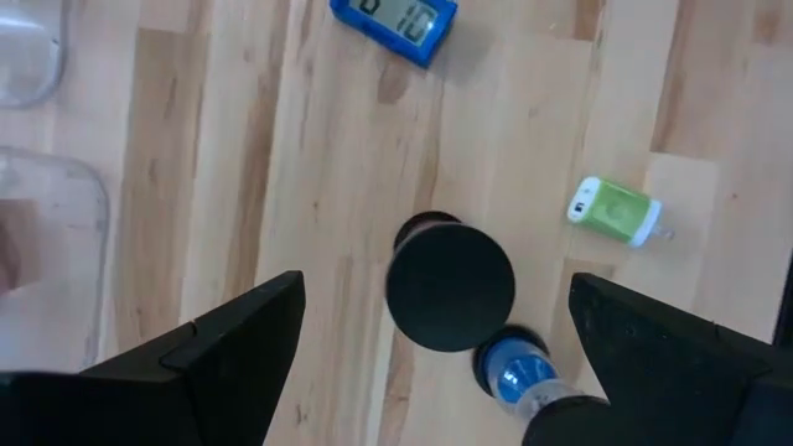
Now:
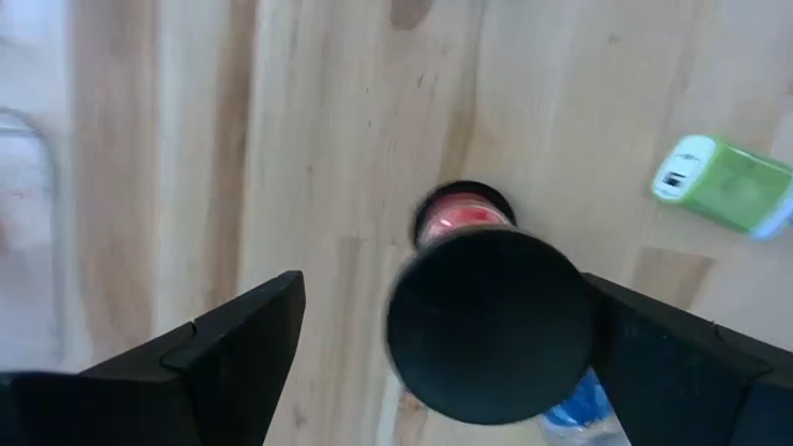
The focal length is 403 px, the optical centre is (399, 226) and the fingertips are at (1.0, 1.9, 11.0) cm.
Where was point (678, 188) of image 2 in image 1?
[581, 212]
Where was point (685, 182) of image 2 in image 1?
[585, 208]
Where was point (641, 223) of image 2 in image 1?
[561, 241]
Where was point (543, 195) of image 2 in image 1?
[490, 221]
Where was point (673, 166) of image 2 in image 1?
[578, 198]
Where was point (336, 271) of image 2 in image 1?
[334, 285]
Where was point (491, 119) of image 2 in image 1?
[450, 167]
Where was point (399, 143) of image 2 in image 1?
[383, 184]
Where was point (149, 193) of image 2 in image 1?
[183, 225]
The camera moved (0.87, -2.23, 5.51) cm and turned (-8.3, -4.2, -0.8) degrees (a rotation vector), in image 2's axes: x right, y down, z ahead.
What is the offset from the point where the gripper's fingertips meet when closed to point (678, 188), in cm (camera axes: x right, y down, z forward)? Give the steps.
Same point in image 1: (581, 212)
Lens distortion: small
With the camera's turn undone = (581, 212) rotated by (8.3, 4.2, 0.8) degrees = (622, 154)
Disparity in x = 622 − 678 = -56 px
Pixels from centre = 622 − 399 = 223 px
Depth = (focal length × move right − pixels from centre × move ahead) / disparity = (403 × 0.87 − 223 × 5.51) / (-56) = (350.61 − 1228.73) / (-56) = -878.12 / (-56) = 15.7 cm
Right of the camera = (x − centre x) × depth / focal length = (678 − 399) × 15.7 / 403 = 10.9 cm
Down from the camera = (y − centre y) × depth / focal length = (188 − 226) × 15.7 / 403 = -1.5 cm
From the fingertips = (right, down, depth) − fingertips = (10.9, -1.5, 15.7) − (1.0, 1.9, 11.0) = (9.9, -3.4, 4.7) cm
Is that point where the fingertips would close? no
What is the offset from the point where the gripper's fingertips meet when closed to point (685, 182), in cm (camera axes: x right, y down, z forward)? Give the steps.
Same point in image 1: (585, 208)
Lens distortion: small
With the camera's turn undone = (585, 208) rotated by (8.3, 4.2, 0.8) degrees = (626, 150)
Disparity in x = 626 − 685 = -59 px
Pixels from centre = 626 − 399 = 227 px
Depth = (focal length × move right − pixels from centre × move ahead) / disparity = (403 × 0.87 − 227 × 5.51) / (-59) = (350.61 − 1250.77) / (-59) = -900.16 / (-59) = 15.3 cm
Right of the camera ≈ 11.1 cm
Down from the camera ≈ -1.7 cm
From the fingertips = (right, down, depth) − fingertips = (11.1, -1.7, 15.3) − (1.0, 1.9, 11.0) = (10.1, -3.6, 4.3) cm
Is that point where the fingertips would close? no
